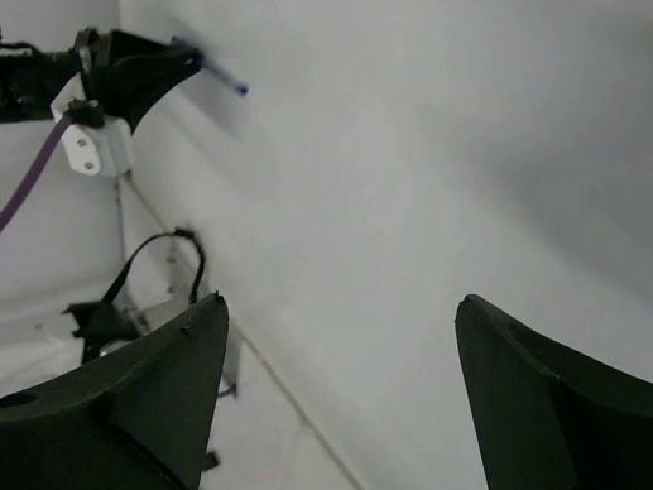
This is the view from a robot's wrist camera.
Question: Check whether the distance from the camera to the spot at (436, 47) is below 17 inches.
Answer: yes

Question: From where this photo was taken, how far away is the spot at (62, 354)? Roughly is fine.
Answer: 55 centimeters

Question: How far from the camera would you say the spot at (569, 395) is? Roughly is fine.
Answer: 7 centimeters

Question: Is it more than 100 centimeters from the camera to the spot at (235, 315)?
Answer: no

